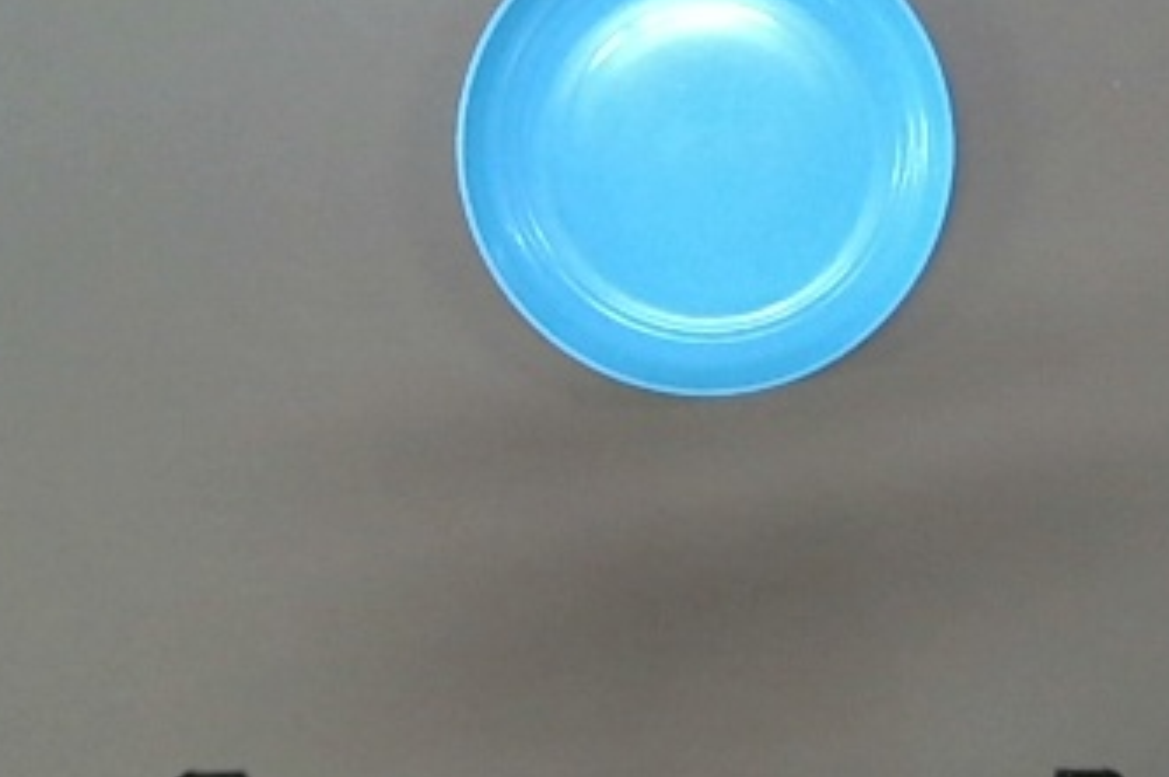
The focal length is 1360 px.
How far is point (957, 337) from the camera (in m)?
0.578
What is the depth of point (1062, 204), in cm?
56.8
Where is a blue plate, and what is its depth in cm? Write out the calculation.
Location: (705, 106)
Opposite edges: (460, 147), (950, 147)
Size in pixels = 950 - 460 = 490 px
Real size ~ 19.5 cm
Distance = focal length * real size / size in pixels = 1360 * 19.5 / 490 = 54.1 cm
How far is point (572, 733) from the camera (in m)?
0.607
